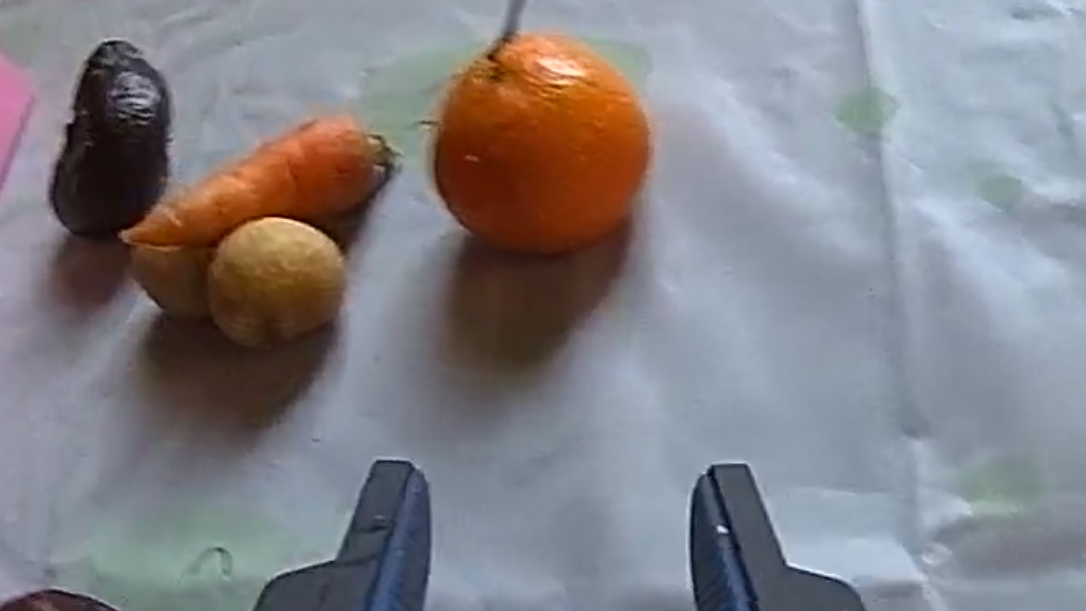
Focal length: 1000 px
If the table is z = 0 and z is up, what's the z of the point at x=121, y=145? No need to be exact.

1 in

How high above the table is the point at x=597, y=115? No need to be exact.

1 in

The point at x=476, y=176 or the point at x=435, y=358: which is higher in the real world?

the point at x=476, y=176

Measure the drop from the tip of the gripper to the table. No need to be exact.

1 in

